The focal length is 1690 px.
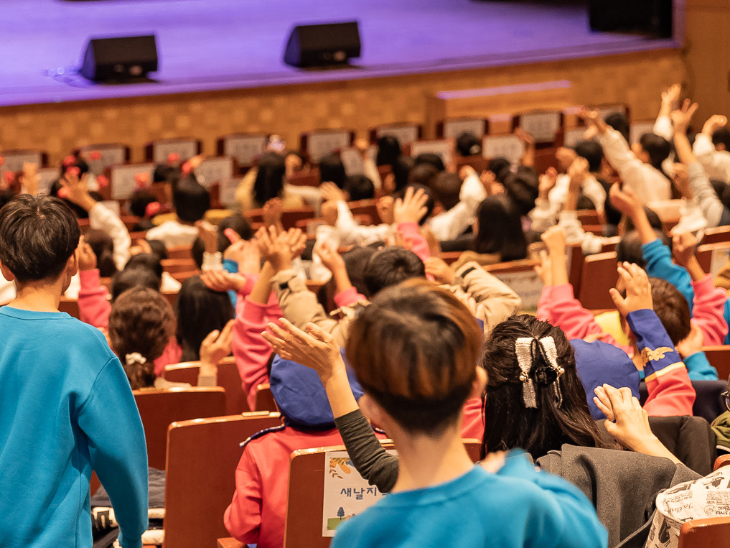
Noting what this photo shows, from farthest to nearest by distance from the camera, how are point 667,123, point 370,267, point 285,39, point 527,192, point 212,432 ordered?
point 285,39, point 667,123, point 527,192, point 370,267, point 212,432

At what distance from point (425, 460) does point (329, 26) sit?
1124 centimetres

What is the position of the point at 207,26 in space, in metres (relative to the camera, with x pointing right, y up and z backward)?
(-1.40, 2.20, -15.01)

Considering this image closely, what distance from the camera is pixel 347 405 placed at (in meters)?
2.49

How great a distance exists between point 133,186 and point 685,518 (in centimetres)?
827

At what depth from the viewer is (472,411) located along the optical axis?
3.78 meters

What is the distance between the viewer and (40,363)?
285 cm

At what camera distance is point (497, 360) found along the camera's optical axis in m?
2.85

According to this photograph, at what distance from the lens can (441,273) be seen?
528 cm

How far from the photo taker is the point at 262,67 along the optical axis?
13170 mm

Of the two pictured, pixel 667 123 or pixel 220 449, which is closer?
pixel 220 449

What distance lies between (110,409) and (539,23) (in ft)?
41.8

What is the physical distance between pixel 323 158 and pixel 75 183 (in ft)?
10.4

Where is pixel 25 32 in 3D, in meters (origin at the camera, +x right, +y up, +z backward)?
(-2.97, 2.11, -14.66)

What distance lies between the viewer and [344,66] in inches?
513

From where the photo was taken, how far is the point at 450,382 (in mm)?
1904

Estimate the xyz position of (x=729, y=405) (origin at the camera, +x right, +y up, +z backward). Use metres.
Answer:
(0.59, -0.21, -2.79)

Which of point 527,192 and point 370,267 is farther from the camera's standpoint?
point 527,192

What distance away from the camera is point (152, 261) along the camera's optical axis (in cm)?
551

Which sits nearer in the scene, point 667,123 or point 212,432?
point 212,432

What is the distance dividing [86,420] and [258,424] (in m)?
0.70

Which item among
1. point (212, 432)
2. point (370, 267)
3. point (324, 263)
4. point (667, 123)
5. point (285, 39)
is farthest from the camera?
point (285, 39)

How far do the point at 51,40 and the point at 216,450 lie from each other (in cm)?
1127
